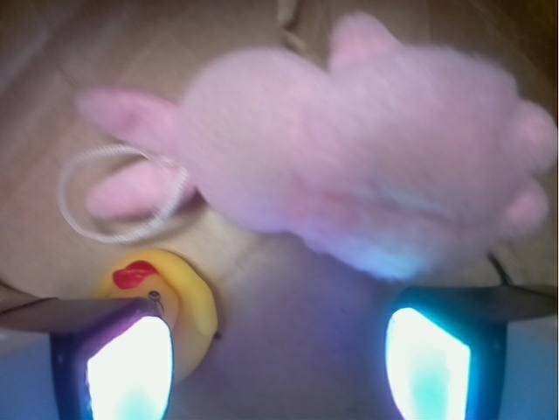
Q: Does the fuzzy pink plush bunny at (349, 167) appear deeper in the image than the yellow duck at (185, 297)? (Y/N)
A: N
Q: What's the depth of the spot at pixel (49, 230) in this frame?
A: Approximately 7.6 cm
Q: How far does the camera sit from the spot at pixel (222, 371)?
A: Approximately 7.4 cm
Q: Quick one: depth of the spot at pixel (552, 234)?
A: Approximately 7.3 cm
Q: Camera-to-spot at pixel (343, 206) range?
A: Approximately 4.5 cm
Q: Find the distance between the spot at pixel (228, 298) and the camera.
A: Approximately 7.5 cm
